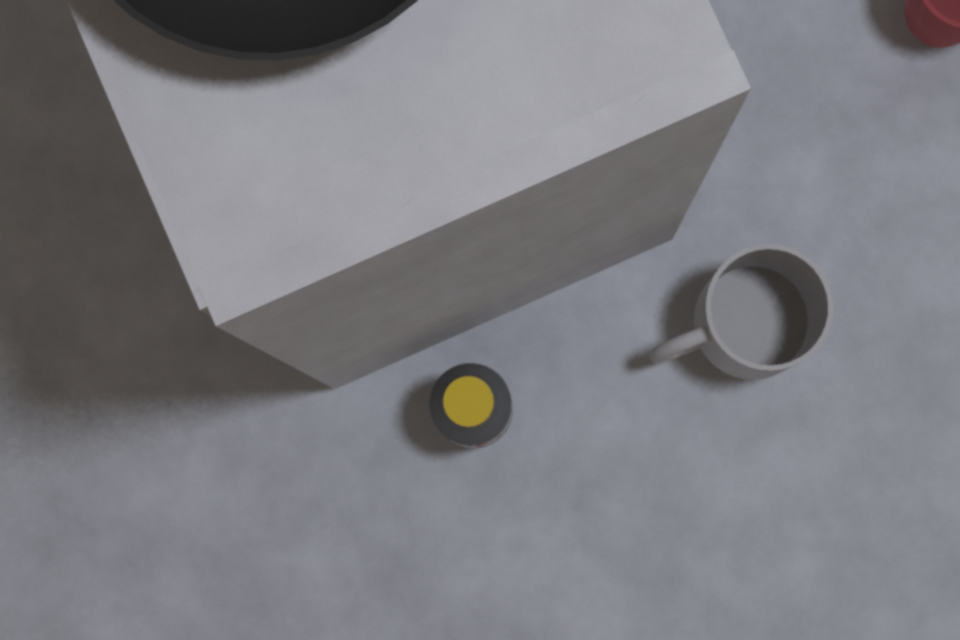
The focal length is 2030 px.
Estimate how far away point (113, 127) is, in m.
1.356
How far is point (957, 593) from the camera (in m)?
1.313
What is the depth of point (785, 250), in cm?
123.7
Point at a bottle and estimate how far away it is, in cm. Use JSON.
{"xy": [471, 405], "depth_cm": 121.9}
